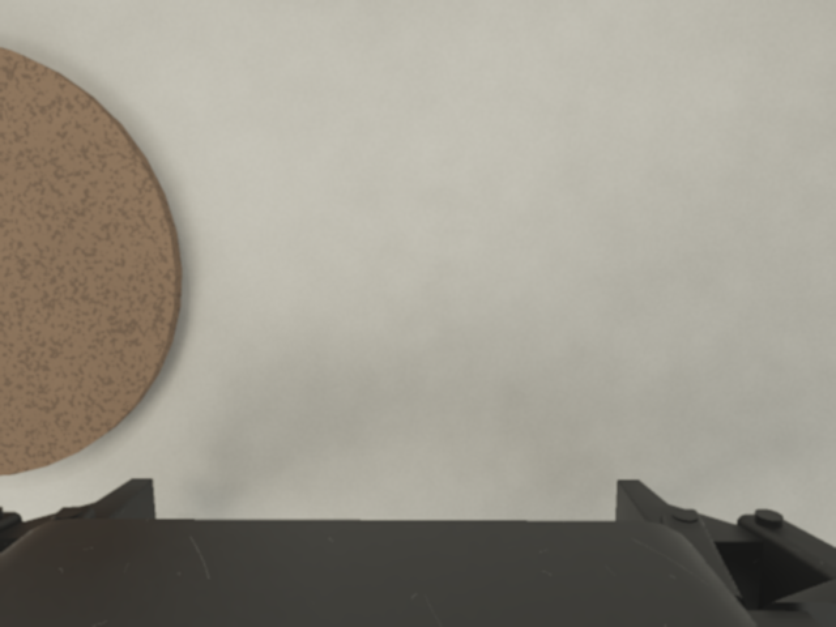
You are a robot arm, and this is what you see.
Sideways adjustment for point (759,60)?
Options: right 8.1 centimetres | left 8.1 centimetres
right 8.1 centimetres

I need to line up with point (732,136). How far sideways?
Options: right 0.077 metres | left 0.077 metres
right 0.077 metres

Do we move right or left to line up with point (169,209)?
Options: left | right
left

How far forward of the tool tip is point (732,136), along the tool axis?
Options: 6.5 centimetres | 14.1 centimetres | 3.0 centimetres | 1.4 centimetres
1.4 centimetres

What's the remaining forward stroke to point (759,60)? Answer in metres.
0.014 metres

